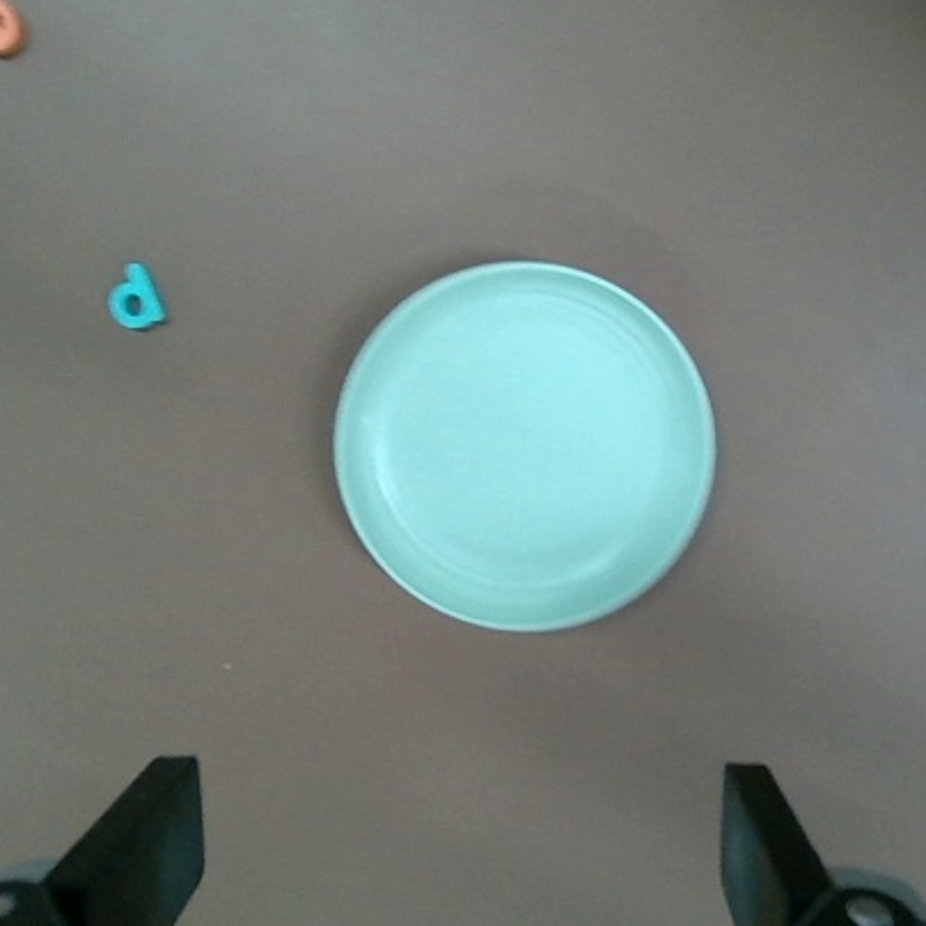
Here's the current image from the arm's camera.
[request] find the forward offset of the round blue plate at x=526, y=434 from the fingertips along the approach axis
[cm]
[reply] 32.8 cm
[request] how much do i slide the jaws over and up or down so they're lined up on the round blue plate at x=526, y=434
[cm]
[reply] right by 1.3 cm, up by 3.6 cm
